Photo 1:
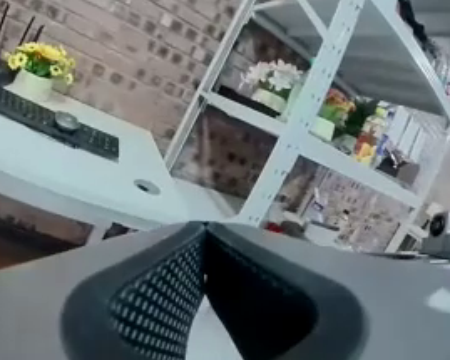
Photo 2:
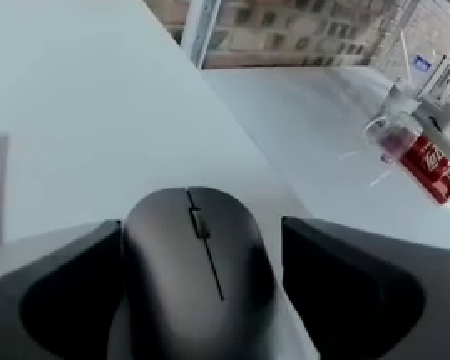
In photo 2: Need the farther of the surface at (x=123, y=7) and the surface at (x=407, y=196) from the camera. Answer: The surface at (x=407, y=196), by depth.
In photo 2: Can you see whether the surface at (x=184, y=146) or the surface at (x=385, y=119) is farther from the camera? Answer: That would be the surface at (x=385, y=119).
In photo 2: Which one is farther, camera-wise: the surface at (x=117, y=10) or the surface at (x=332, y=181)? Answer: The surface at (x=332, y=181), it's more distant.
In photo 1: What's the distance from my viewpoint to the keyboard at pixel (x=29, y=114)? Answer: Maybe 472 mm.
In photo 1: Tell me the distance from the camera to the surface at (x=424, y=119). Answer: 2043 mm, roughly.
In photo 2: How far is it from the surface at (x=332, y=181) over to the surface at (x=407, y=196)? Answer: Estimated: 184 mm.
